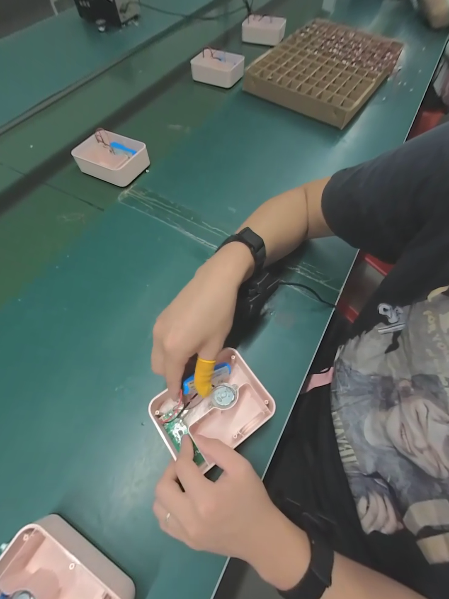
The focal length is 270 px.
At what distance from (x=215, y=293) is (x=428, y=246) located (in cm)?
21.7

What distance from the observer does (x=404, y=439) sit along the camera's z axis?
327mm

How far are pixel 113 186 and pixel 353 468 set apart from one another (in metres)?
0.64

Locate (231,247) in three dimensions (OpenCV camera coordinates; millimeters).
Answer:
(8, -62, 317)

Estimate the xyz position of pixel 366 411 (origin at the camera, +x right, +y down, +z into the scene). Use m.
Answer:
(0.203, 0.161, 0.386)

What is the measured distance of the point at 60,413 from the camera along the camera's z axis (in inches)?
13.63

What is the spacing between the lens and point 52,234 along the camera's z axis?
0.49 metres

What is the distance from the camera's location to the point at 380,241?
330 mm

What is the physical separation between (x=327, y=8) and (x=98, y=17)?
2.656 feet

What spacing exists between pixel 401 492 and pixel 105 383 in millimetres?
399

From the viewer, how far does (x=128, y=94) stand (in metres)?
1.00

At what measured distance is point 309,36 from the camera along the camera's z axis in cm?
76.0

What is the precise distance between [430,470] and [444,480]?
26 mm

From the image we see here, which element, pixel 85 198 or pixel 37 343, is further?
pixel 85 198

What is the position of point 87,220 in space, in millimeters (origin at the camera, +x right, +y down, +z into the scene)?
(-258, -147, 509)

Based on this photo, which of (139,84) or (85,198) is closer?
(85,198)

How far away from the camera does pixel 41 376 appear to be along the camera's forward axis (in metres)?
0.37

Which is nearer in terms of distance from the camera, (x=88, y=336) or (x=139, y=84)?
(x=88, y=336)

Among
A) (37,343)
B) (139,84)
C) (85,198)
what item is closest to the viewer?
(37,343)

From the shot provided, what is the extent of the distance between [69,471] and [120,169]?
1.644ft

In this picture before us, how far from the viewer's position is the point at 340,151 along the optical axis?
0.66 metres

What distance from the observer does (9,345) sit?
1.260ft

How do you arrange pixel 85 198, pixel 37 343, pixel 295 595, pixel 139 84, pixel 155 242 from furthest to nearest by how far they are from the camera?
1. pixel 139 84
2. pixel 85 198
3. pixel 155 242
4. pixel 37 343
5. pixel 295 595
